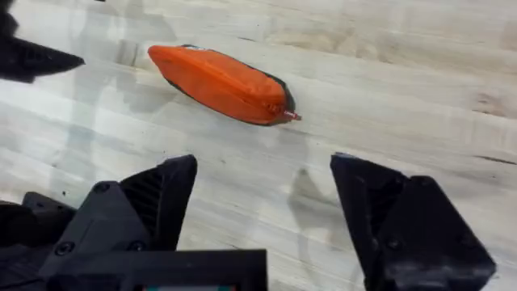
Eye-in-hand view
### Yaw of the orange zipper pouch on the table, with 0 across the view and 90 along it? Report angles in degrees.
23

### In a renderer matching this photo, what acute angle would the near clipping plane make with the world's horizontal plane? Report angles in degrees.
17

